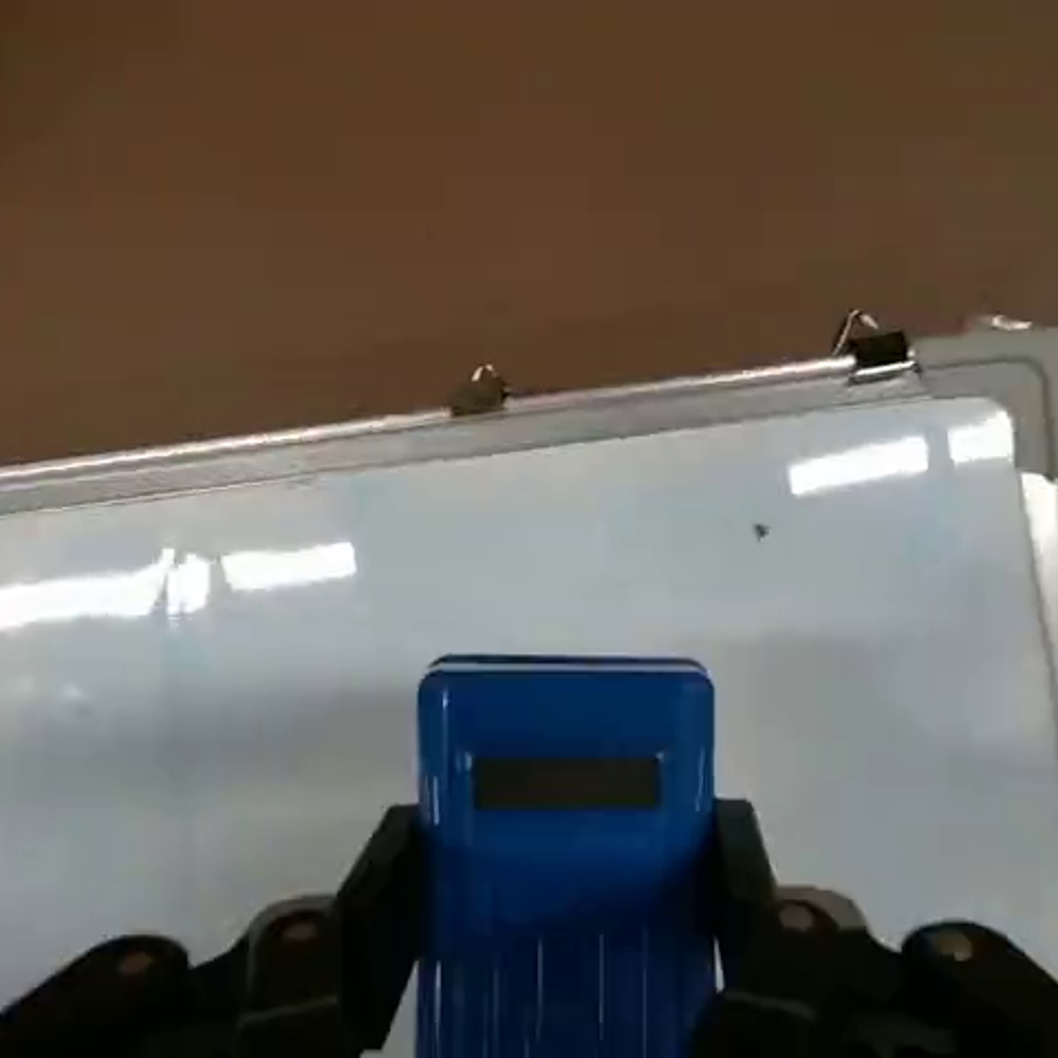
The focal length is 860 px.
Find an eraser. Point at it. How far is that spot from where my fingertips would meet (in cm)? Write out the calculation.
Where the fingertips would meet: pixel (575, 831), depth ≈ 15.6 cm
Eraser: pixel (565, 794), depth ≈ 13.9 cm
Forward = object depth - fingertip depth = 13.9 - 15.6 = -1.7 cm
Right of the fingertips ≈ -0.1 cm
Down from the fingertips ≈ -1.2 cm
Total distance = √(forward² + right² + down²) = √((-1.7)² + (-0.1)² + (-1.2)²) = 2.1 cm
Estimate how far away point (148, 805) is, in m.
0.26
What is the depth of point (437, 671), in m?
0.14
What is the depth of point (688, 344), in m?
0.27
